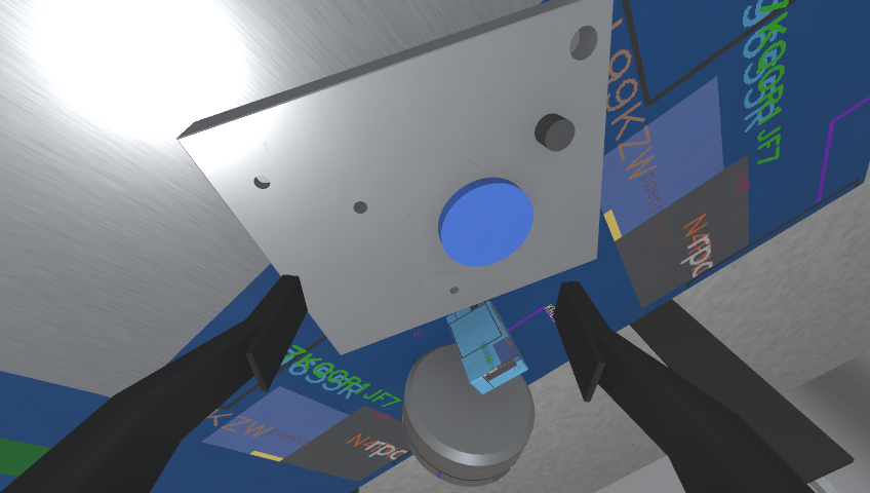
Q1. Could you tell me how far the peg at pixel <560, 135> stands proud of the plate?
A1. 0.9 cm

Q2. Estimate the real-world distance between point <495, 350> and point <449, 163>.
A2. 11.6 cm

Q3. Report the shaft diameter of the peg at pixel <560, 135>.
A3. 1.3 cm

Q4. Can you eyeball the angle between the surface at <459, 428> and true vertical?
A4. 0°

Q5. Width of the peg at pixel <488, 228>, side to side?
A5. 4.7 cm

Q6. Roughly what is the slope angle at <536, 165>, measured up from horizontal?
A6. 0°

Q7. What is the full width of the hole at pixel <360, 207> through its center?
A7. 0.6 cm

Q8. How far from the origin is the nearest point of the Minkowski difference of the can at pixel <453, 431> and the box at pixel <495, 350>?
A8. 1.1 cm

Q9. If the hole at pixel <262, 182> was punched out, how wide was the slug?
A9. 0.6 cm

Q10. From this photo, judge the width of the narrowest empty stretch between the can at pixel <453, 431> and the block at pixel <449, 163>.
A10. 4.1 cm

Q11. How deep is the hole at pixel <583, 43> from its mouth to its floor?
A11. 1.2 cm

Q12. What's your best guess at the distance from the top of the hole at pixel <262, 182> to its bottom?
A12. 0.6 cm

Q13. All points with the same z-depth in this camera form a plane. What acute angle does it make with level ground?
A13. 38°

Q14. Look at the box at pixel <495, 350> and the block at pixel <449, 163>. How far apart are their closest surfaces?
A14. 1.9 cm

